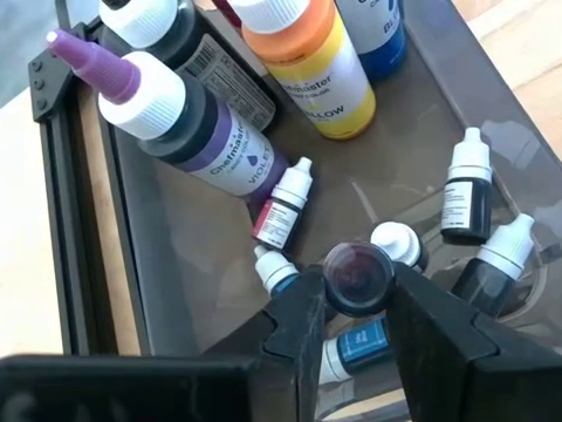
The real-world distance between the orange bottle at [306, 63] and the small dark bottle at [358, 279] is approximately 86 millimeters.
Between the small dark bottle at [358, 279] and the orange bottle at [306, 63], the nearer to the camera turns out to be the small dark bottle.
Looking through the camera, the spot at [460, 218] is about 149 millimeters away.
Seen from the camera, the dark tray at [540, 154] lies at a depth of 159 millimeters.
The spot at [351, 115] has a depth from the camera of 178 millimeters.
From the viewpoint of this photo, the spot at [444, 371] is 64 millimeters away.
